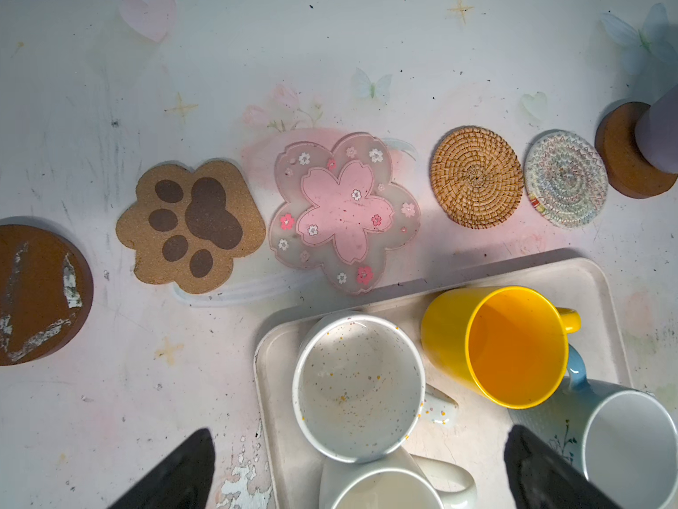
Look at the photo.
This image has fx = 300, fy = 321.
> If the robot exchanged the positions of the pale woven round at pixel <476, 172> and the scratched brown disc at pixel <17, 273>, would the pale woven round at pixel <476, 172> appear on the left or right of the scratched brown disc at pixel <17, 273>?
left
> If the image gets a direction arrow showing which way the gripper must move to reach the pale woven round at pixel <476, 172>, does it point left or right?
right
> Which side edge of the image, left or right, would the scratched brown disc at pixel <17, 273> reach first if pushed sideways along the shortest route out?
left
